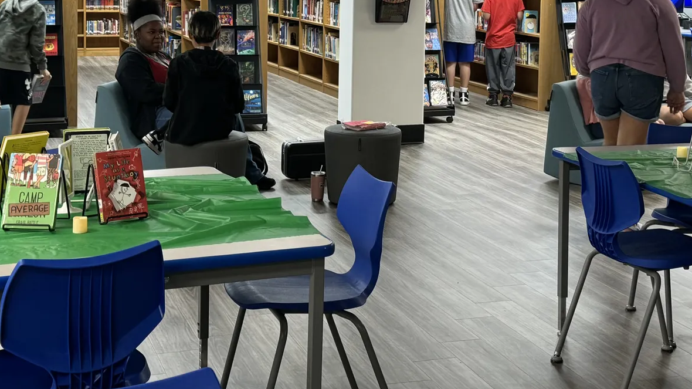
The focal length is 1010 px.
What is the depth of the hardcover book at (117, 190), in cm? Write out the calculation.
Opposite edges: (116, 150), (124, 220)
Physical span ~ 22.7 cm
Span in pixels = sqrt((124 - 116)**2 + (220 - 150)**2) = 70 px
Distance from the camera = focal length * physical span / span in pixels = 1010 * 22.7 / 70 = 327.5 cm
